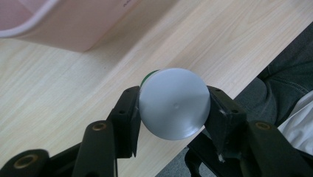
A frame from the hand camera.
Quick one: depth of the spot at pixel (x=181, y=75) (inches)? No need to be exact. 3 inches.
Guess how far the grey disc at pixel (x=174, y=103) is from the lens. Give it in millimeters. 81 millimeters.
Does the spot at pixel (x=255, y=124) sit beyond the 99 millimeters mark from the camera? No.
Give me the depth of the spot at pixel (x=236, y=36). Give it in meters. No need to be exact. 0.23 meters.
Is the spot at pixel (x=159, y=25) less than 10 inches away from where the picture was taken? Yes.
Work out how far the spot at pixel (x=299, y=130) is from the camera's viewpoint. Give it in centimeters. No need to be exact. 30 centimeters.
